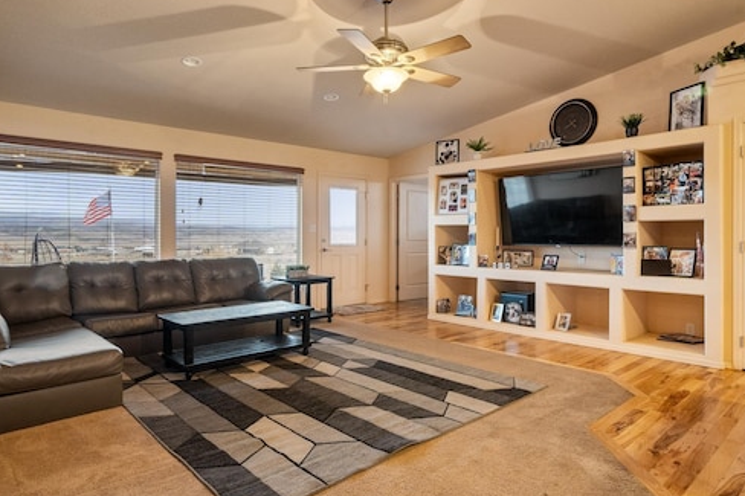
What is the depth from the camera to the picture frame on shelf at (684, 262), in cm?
416.0
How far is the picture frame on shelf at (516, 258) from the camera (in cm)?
555.9
